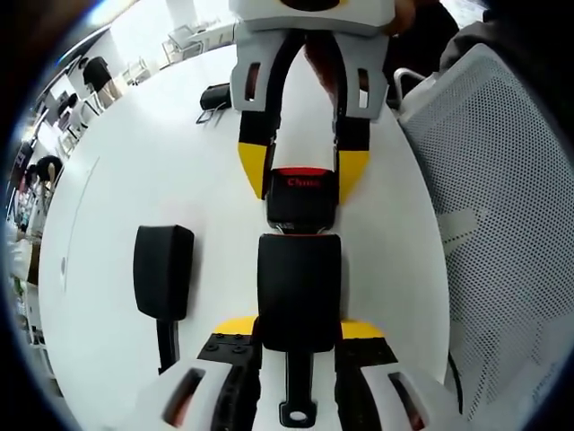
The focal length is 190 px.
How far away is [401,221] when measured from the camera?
0.142 m

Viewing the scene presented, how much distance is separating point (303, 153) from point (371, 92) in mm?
86

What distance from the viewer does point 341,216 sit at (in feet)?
0.472

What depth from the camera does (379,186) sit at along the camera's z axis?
0.153 m

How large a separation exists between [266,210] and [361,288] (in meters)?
0.088

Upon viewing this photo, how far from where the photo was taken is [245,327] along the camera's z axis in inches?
3.39

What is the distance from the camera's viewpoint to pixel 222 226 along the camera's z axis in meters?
0.142

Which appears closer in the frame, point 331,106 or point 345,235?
point 345,235

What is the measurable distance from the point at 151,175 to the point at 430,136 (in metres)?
0.323

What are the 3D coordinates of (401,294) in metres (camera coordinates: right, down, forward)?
(0.080, 0.051, 0.123)

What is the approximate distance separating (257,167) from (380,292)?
0.127 meters

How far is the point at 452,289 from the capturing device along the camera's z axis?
5.22 inches

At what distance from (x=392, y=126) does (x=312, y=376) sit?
0.261 meters

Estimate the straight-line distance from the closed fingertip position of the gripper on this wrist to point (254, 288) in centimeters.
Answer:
3.8

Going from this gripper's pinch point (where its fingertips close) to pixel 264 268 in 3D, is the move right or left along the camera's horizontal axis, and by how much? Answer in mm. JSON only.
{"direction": "left", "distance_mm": 21}

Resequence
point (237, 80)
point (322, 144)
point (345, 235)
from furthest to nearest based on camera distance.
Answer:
point (322, 144) → point (345, 235) → point (237, 80)

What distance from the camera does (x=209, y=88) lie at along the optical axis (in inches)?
7.40

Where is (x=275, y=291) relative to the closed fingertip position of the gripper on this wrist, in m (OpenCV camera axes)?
(-0.014, -0.024, -0.018)

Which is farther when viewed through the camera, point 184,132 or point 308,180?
point 184,132

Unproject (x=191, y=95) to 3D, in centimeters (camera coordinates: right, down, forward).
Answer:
(-17.2, -21.6, 22.0)

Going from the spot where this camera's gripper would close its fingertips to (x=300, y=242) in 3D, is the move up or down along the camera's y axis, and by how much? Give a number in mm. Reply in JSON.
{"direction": "up", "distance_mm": 50}

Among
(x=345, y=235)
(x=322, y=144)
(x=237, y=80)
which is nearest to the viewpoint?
(x=237, y=80)

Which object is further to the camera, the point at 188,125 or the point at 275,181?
the point at 188,125

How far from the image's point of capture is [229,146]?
171mm

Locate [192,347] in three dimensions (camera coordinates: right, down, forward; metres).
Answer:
(-0.081, 0.093, 0.110)

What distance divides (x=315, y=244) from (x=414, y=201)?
0.113 m

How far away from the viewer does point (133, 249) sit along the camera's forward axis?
5.35 inches
